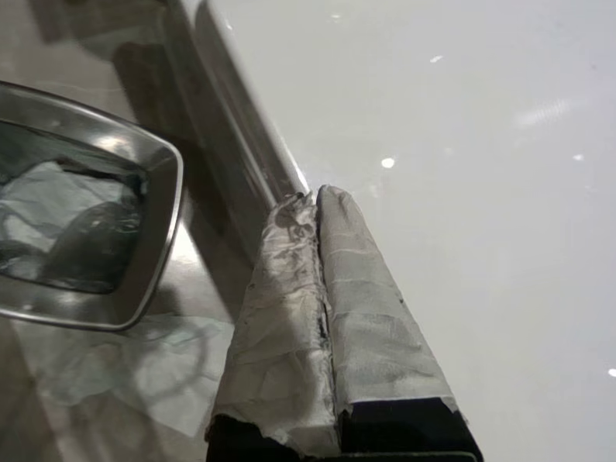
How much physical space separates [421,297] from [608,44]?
0.699 feet

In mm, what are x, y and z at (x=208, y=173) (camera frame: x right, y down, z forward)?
(-147, -85, 730)

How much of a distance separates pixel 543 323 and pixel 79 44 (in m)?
0.695

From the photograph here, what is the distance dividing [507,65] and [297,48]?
13.5 cm

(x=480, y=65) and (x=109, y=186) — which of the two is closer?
(x=480, y=65)

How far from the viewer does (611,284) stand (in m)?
0.346

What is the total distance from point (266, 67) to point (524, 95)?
0.166 meters

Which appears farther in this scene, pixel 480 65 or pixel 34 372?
pixel 34 372

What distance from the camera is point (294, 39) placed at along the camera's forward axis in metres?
0.294

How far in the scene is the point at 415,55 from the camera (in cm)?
31.4

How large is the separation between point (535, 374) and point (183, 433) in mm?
517

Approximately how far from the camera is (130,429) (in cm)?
67.9

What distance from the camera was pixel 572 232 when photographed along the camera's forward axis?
0.338 meters

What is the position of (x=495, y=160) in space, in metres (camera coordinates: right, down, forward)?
(0.116, -0.044, 0.324)

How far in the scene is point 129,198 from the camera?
0.457m

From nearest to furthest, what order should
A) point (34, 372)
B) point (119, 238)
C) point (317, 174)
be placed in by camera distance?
point (317, 174) < point (119, 238) < point (34, 372)

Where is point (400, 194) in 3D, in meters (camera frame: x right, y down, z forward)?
(0.054, -0.021, 0.307)

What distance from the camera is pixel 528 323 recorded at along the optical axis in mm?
329

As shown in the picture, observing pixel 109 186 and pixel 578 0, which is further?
pixel 109 186

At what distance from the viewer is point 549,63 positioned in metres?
0.337

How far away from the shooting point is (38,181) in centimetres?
51.3

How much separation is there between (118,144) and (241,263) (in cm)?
33.5

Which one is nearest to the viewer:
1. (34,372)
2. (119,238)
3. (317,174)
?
(317,174)
